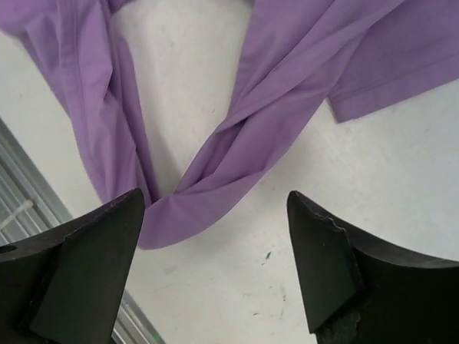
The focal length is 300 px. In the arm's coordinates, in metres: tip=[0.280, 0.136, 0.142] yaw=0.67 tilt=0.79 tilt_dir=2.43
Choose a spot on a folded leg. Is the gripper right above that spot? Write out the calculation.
Folded leg: pixel (235, 168)
Spot straight below the gripper: (240, 172)
Error right in the image ~ -0.004 m
Error up in the image ~ 0.003 m
Image right, in the arm's axes = (cos(yaw), sin(yaw)) = (cos(0.67), sin(0.67)) = (0.784, 0.621)
Image up, in the arm's axes = (-sin(yaw), cos(yaw)) = (-0.621, 0.784)
Move = error right * image right + error up * image up = -0.004 * (0.784, 0.621) + 0.003 * (-0.621, 0.784) = (-0.005, 0.000) m
Goal = tip + move = (0.280, 0.136) + (-0.005, 0.000) = (0.275, 0.136) m
Length of the move = sqrt((-0.005)**2 + 0.000**2) = 0.005 m
Lined up (within 0.02 m)? 0.005 < 0.02, so yes
